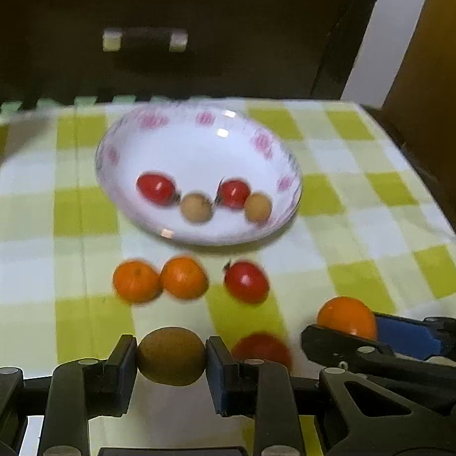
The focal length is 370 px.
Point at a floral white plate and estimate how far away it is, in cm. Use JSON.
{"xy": [203, 145], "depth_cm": 35.8}
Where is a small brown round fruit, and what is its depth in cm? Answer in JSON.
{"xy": [170, 355], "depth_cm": 14.0}
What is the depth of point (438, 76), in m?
0.643
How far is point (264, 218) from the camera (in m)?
0.290
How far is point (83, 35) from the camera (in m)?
0.338
